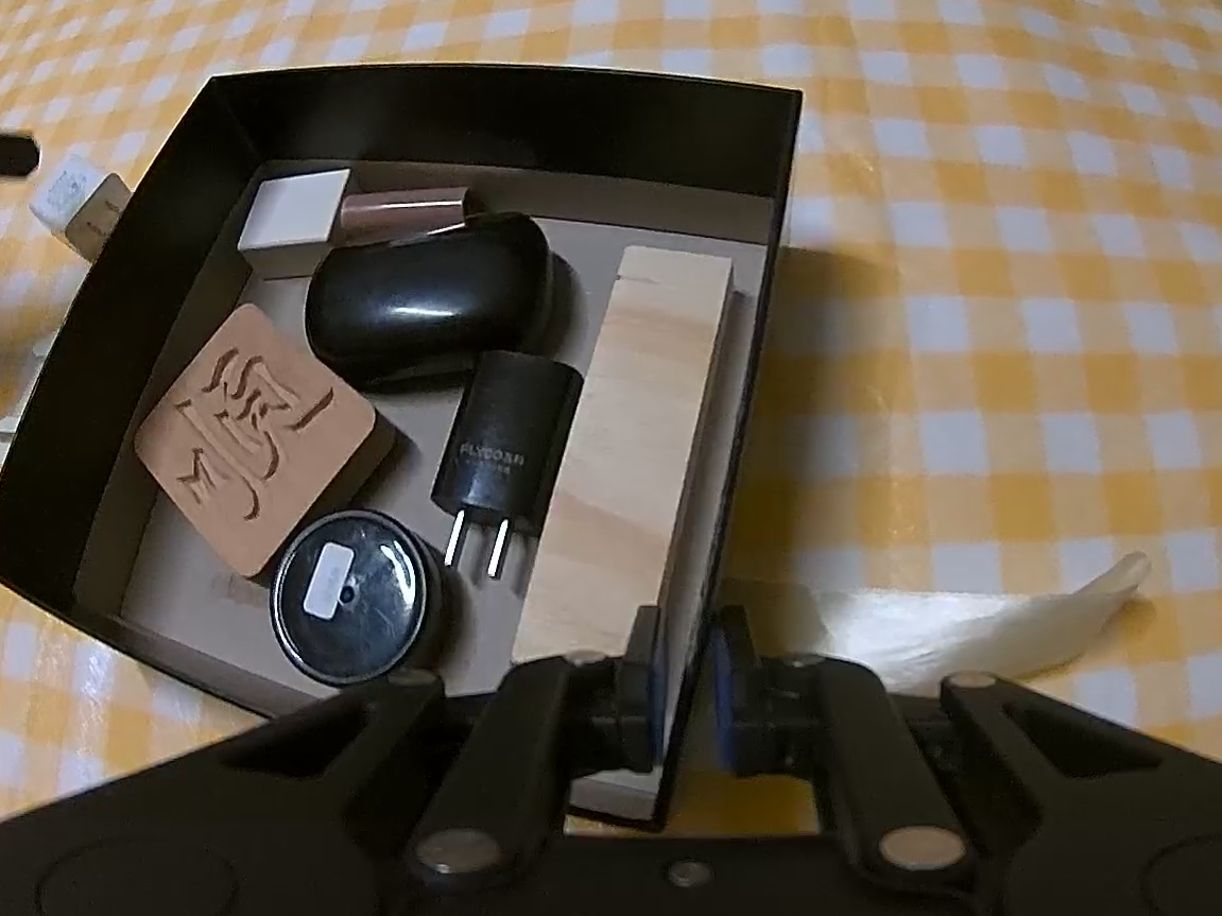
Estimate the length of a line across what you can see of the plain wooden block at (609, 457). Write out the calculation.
Physical size: about 3.2 cm
Opposite edges: (567, 446), (688, 477)
Size in pixels = sqrt((688 - 567)^2 + (477 - 446)^2) = 125 px
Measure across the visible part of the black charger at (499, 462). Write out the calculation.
Physical size: about 3.0 cm
Opposite edges: (447, 447), (554, 479)
Size in pixels = sqrt((554 - 447)^2 + (479 - 447)^2) = 112 px
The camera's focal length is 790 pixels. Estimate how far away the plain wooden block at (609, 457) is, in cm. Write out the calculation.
Depth = focal length * physical size / size in pixels = 790 * 3.2 / 125 = 20.2 cm
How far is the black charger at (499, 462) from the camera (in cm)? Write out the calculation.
Depth = focal length * physical size / size in pixels = 790 * 3.0 / 112 = 21.2 cm
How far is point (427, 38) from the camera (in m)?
0.298
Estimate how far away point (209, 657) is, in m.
0.194
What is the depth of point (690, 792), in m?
0.180
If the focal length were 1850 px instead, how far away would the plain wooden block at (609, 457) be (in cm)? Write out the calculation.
Depth = focal length * physical size / size in pixels = 1850 * 3.2 / 125 = 47.4 cm
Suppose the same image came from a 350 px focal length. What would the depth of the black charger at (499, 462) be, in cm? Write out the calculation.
Depth = focal length * physical size / size in pixels = 350 * 3.0 / 112 = 9.4 cm
